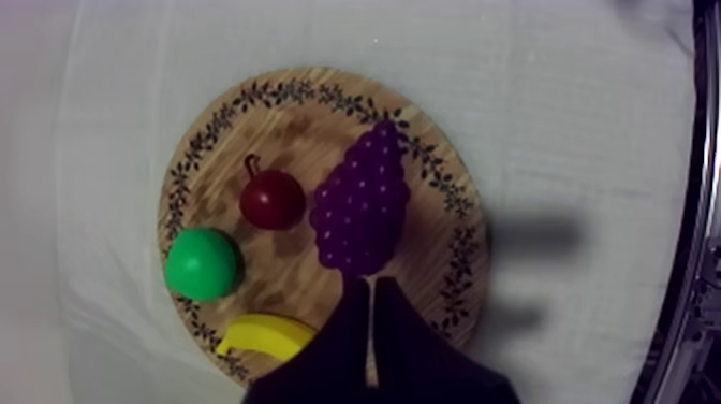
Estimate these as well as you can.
(1) Tell me the distance from the viewpoint to the small red fruit seen at <270, 200>. (Unit: cm)
Solution: 32.6 cm.
(2) Please determine how far apart the grapes seen at <363, 205> and the small red fruit seen at <270, 200> are. (Unit: cm)
Solution: 8.0 cm.
(3) Along the viewing direction, how far away is the grapes seen at <363, 205>? (Unit: cm)
Solution: 29.5 cm.
(4) How far apart, point to point, are the point at <385, 270> and the point at <35, 331>? (Unit: cm)
Solution: 54.0 cm.
(5) What depth would a depth sensor at the camera report for the point at <35, 331>? (Unit: cm)
Solution: 46.1 cm.
(6) What depth does the camera see the point at <466, 65> at? (Unit: cm)
Solution: 31.3 cm.
(7) Give me the direct distance from the point at <445, 86> to the point at <393, 78>. (Unit: cm)
Solution: 4.4 cm.
